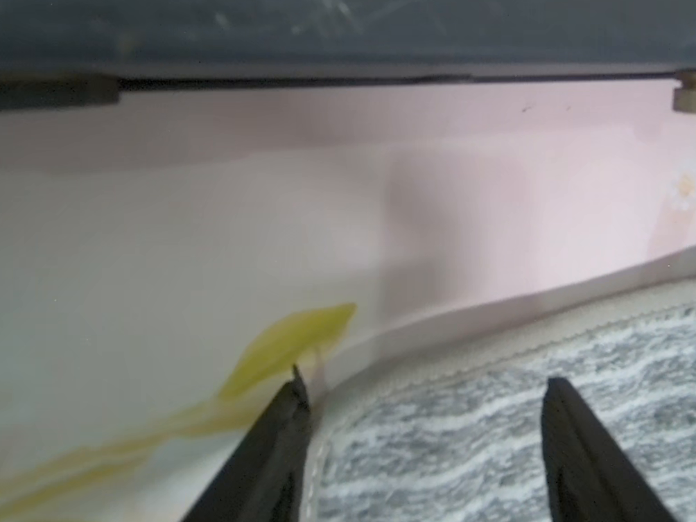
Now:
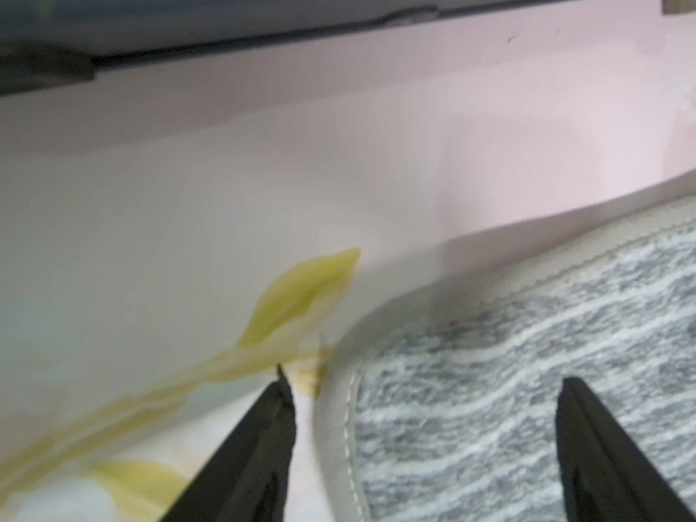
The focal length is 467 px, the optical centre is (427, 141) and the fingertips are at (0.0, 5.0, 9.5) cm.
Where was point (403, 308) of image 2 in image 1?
[383, 375]
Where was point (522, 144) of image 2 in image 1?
[523, 213]
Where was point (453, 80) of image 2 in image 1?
[468, 143]
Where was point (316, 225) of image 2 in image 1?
[313, 277]
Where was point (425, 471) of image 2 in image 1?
out of view
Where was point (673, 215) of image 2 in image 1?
[652, 301]
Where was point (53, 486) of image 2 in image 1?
out of view
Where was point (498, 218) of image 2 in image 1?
[490, 289]
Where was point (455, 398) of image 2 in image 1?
[423, 469]
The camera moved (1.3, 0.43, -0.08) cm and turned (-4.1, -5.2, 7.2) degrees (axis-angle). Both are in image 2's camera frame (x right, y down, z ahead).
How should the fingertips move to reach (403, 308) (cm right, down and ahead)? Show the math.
In image 1: (383, 375)
Lens distortion: small
Without the rotation = (383, 375) rotated by (4.1, 5.2, -7.2) degrees = (453, 335)
Parallax in x = 453 − 403 = 50 px
Pixels from centre = 453 − 427 = 26 px
Depth = (focal length × move right − pixels from centre × move ahead) ÷ parallax = (467 × 1.3 − 26 × (-0.08)) ÷ 50 = (607.1 − (-2.08)) ÷ 50 = 609.18 ÷ 50 = 12.2 cm
Right of the camera ≈ -0.6 cm
Down from the camera ≈ 4.1 cm
Offset = (right, down, depth) − fingertips = (-0.6, 4.1, 12.2) − (0.0, 5.0, 9.5) = (-0.6, -0.9, 2.7) cm
Would closing now pinch that exact spot? no
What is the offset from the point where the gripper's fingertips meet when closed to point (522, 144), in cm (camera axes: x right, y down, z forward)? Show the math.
In image 1: (523, 213)
Lens distortion: small
Without the rotation = (523, 213) rotated by (4.1, 5.2, -7.2) degrees = (574, 165)
Parallax in x = 574 − 522 = 52 px
Pixels from centre = 574 − 427 = 147 px
Depth = (focal length × move right − pixels from centre × move ahead) ÷ parallax = (467 × 1.3 − 147 × (-0.08)) ÷ 52 = (607.1 − (-11.76)) ÷ 52 = 618.86 ÷ 52 = 11.9 cm
Right of the camera = (x − centre x) × depth ÷ focal length = (522 − 427) × 11.9 ÷ 467 = 2.4 cm
Down from the camera = (y − centre y) × depth ÷ focal length = (144 − 141) × 11.9 ÷ 467 = 0.1 cm
Offset = (right, down, depth) − fingertips = (2.4, 0.1, 11.9) − (0.0, 5.0, 9.5) = (2.4, -4.9, 2.4) cm
Would closing now pinch that exact spot? no
